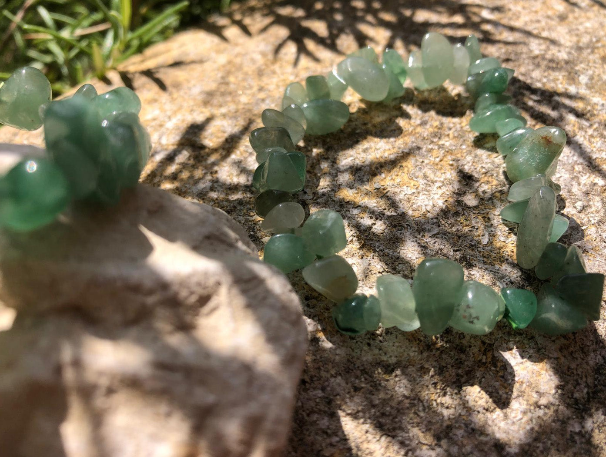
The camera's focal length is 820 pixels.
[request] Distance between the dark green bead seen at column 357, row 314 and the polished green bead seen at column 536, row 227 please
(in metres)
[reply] 0.040 m
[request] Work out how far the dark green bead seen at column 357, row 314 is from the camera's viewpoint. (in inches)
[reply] 5.9 in
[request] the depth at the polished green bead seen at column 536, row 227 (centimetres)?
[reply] 16.0 cm
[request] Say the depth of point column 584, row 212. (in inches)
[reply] 6.8 in
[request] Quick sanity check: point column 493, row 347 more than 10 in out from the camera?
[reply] no
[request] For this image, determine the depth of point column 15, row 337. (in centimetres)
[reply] 13.0 cm
